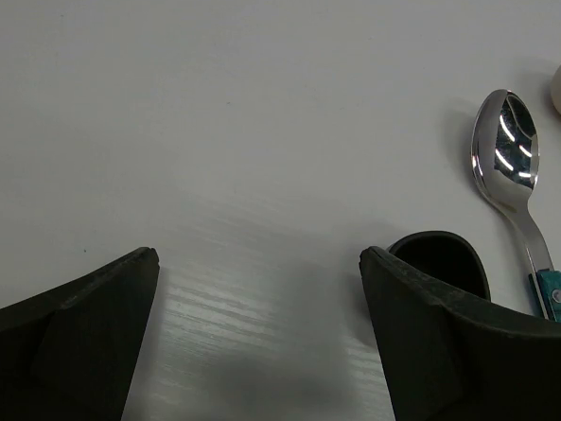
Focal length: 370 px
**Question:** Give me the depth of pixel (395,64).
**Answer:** 9.0 inches

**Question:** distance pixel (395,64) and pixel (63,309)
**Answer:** 8.6 inches

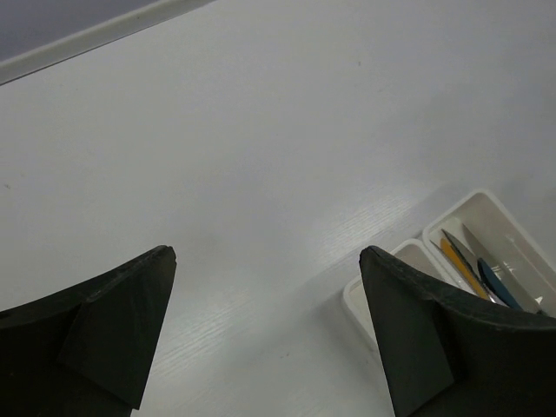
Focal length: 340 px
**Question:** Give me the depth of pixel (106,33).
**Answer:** 18.4 inches

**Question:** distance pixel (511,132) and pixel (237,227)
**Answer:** 15.0 inches

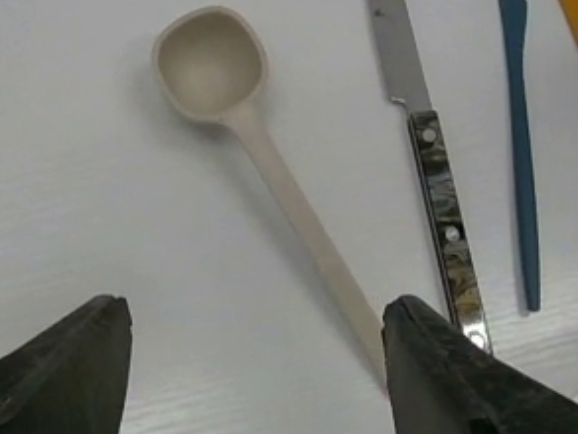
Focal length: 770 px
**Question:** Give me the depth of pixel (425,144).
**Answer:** 13.3 inches

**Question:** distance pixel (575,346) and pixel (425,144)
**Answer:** 4.1 inches

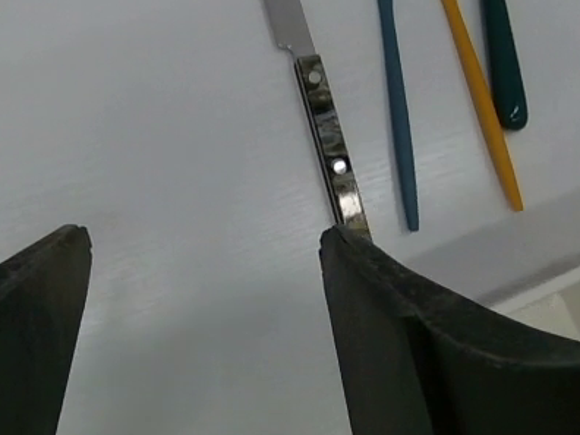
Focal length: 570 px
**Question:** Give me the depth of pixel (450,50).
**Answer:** 12.0 inches

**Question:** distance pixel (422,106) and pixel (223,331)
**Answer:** 5.9 inches

